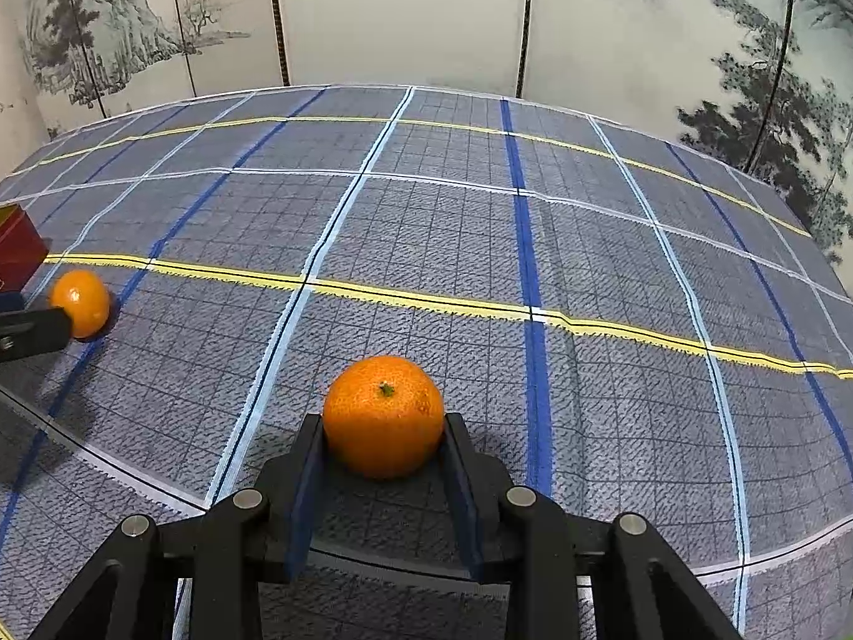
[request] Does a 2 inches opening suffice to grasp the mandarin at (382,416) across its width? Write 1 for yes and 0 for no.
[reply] 1
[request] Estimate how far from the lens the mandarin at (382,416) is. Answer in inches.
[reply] 4.0 inches
